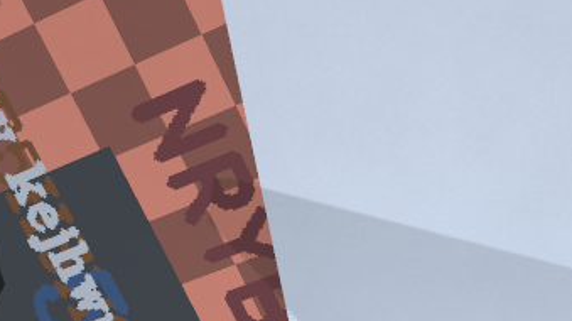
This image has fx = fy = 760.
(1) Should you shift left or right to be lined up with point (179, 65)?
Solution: Relative to my fingers, point (179, 65) is on my left.
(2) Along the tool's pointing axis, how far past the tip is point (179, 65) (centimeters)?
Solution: The remaining forward travel before the fingers are even with point (179, 65) is 3.9 cm.
